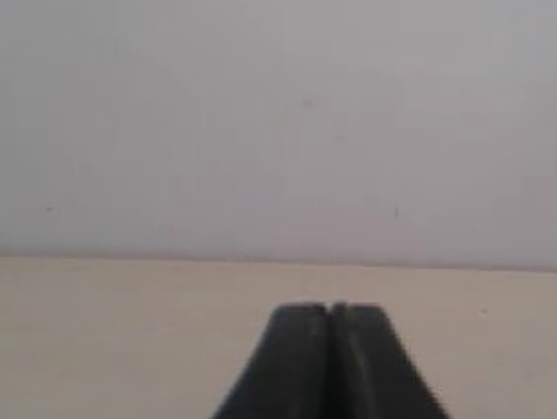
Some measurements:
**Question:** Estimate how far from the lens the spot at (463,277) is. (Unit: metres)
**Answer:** Its depth is about 0.717 metres.

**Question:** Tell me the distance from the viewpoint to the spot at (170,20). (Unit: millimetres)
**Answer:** 622 millimetres, roughly.

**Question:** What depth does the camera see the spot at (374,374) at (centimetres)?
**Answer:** It's 9.8 centimetres away.

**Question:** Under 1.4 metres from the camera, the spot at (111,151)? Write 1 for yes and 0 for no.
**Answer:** 1

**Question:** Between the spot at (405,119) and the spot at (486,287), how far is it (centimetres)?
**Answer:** About 13.8 centimetres apart.

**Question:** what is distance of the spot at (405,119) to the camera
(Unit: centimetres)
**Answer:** Maybe 67.0 centimetres.

